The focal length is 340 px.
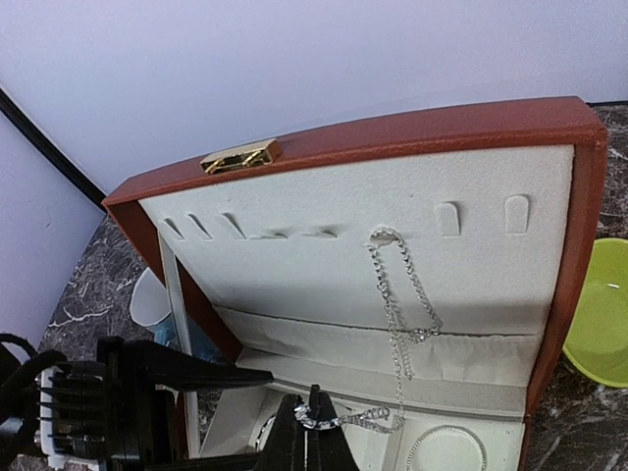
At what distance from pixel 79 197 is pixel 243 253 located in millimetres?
839

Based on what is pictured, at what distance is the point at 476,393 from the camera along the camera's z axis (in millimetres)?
171

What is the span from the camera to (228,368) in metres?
0.177

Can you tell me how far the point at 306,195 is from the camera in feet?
0.446

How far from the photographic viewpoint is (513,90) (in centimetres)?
36.9

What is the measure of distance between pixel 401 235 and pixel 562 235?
64mm

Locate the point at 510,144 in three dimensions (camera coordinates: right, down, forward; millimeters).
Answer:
(54, -24, 75)

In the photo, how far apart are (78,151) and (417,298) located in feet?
2.784

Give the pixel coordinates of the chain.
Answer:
[417, 335]

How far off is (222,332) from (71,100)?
2.070 ft

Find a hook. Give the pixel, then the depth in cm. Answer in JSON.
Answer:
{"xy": [383, 236], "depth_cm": 13.4}

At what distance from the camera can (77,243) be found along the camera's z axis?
29.76 inches

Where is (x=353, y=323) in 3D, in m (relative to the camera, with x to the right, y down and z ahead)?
(0.028, 0.049, 0.185)

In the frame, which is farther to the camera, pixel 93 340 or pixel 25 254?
pixel 25 254

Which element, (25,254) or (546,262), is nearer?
(546,262)

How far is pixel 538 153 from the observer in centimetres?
8.5

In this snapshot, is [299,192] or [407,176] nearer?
[407,176]

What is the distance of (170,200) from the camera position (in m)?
0.176

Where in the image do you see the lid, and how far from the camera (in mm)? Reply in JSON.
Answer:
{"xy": [295, 285], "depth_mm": 183}

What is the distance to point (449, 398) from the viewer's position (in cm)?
17.8
